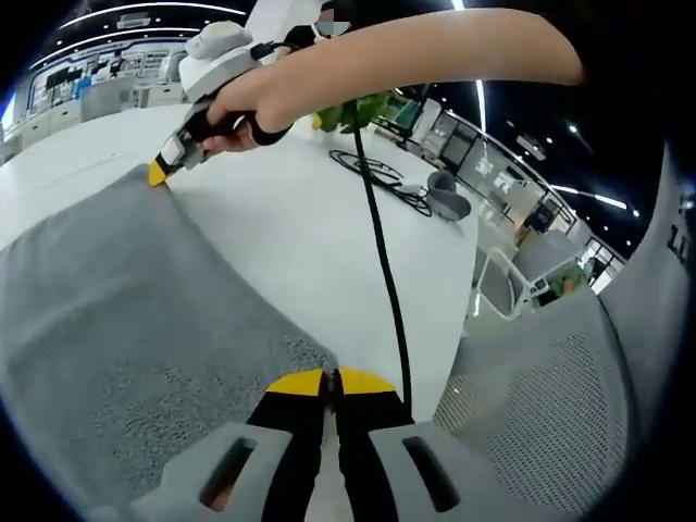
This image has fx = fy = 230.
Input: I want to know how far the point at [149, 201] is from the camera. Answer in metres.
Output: Its depth is about 0.180 metres.
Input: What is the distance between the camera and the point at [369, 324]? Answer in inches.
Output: It's roughly 8.0 inches from the lens.
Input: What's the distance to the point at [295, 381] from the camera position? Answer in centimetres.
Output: Maybe 9.5 centimetres.
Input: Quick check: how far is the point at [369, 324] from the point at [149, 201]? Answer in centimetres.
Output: Best guess: 26.5 centimetres.
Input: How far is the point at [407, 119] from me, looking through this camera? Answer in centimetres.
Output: 151.3 centimetres.
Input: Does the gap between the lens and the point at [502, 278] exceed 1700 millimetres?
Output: nope
